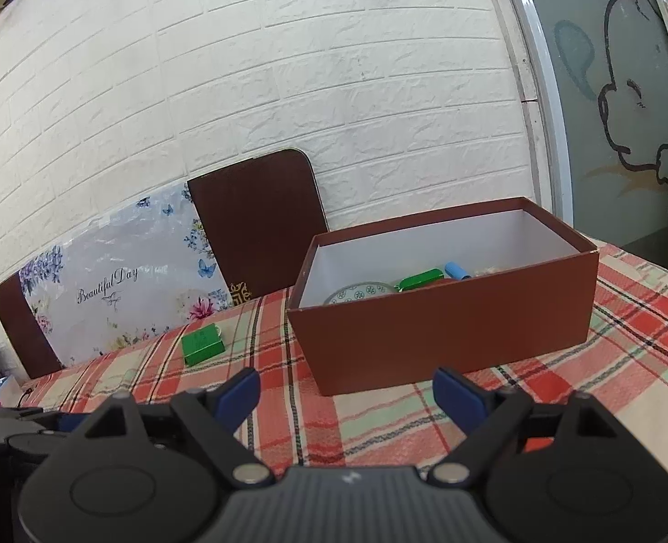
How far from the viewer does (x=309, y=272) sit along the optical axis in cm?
34.8

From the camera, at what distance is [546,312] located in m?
0.243

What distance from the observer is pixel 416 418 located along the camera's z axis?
0.805 ft

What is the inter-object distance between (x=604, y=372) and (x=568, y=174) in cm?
55.5

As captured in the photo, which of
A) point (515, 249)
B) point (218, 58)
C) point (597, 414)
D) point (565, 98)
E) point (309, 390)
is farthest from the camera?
point (565, 98)

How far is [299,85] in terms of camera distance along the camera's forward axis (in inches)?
19.99

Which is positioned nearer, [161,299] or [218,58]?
[218,58]

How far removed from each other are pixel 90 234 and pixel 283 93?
423 millimetres

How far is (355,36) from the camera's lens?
0.490m

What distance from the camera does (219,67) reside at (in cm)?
47.4

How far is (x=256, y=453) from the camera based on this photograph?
256 mm

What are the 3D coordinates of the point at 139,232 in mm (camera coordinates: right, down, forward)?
(-337, -72, 515)

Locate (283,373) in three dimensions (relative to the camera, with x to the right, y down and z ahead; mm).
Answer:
(-56, 111, 356)

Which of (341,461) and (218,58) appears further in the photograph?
(218,58)

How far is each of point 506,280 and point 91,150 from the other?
26.22 inches

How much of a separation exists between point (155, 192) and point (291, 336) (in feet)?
1.157

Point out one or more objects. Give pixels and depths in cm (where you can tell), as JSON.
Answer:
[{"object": "patterned plate", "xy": [361, 292]}, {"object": "blue tube", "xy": [457, 269], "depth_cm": 36.8}]

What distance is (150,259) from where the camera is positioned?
53.1cm
